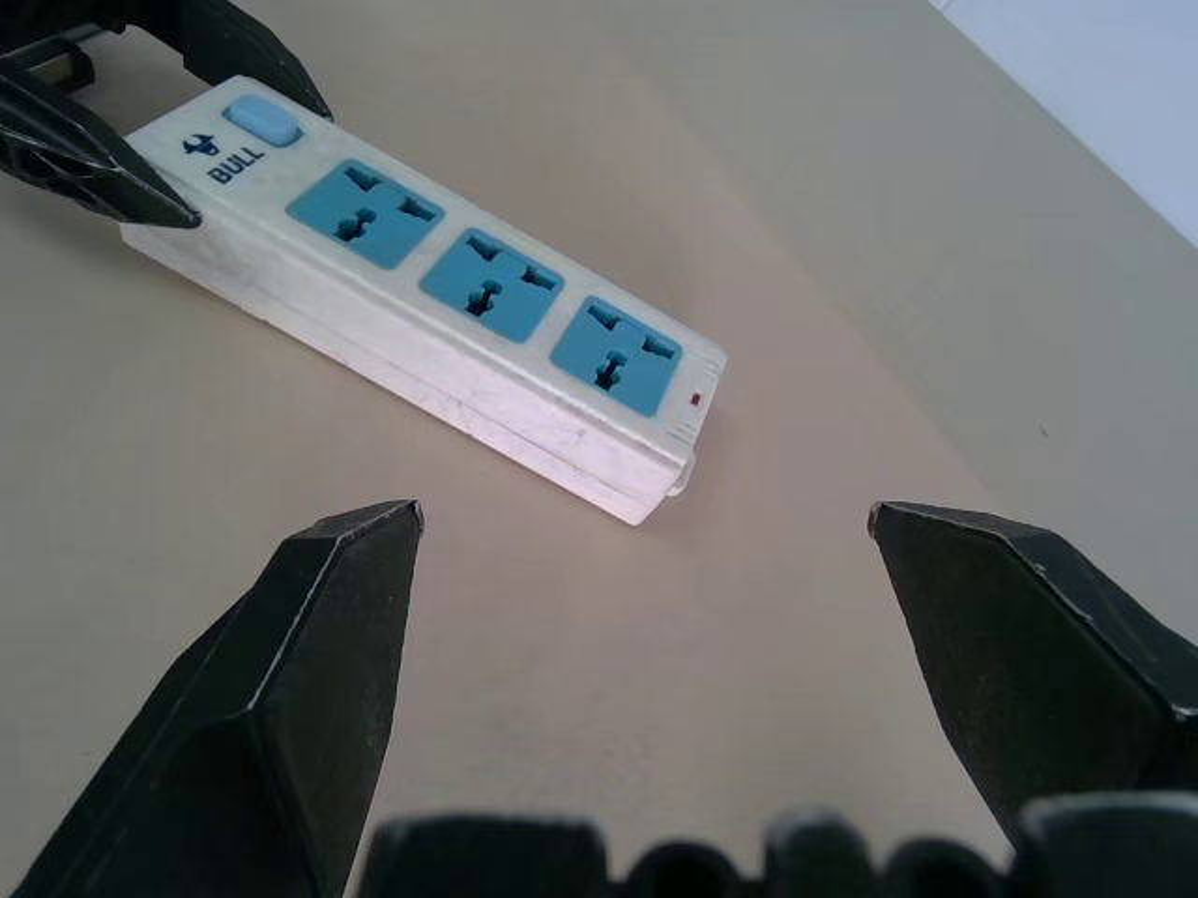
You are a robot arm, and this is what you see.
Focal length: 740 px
> Need to know how long the power strip @ (326, 238) is before moving on. Give it in cm. Format: JSON
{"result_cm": 17.7}
> Teleop here, how wide is the power strip @ (326, 238) so I can set the jaws? Give it in cm. Format: JSON
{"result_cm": 6.4}
> How much distance separates the camera from the pale blue switch @ (251, 113)? Give it in cm. Format: JSON
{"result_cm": 21.8}
> Depth of the power strip @ (326, 238) from the viewer? Give it in cm. Format: JSON
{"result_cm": 20.7}
